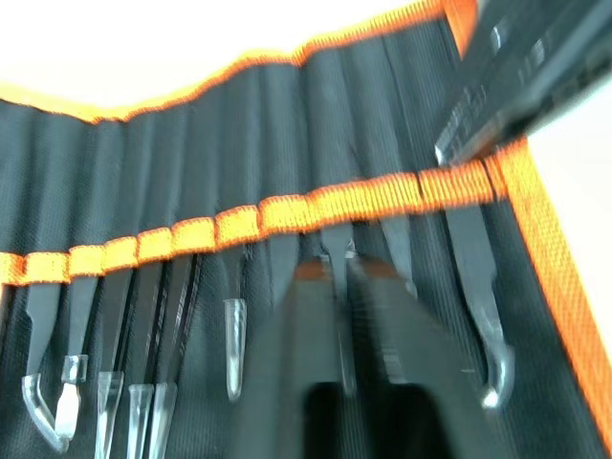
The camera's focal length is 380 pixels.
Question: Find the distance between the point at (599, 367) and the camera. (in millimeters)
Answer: 77

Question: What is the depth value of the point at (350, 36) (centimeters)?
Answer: 12.7

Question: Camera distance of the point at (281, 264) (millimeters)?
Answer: 107

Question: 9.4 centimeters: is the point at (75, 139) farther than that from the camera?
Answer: yep

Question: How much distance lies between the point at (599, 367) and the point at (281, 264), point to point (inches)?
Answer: 3.0

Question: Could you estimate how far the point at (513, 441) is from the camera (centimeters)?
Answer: 7.9

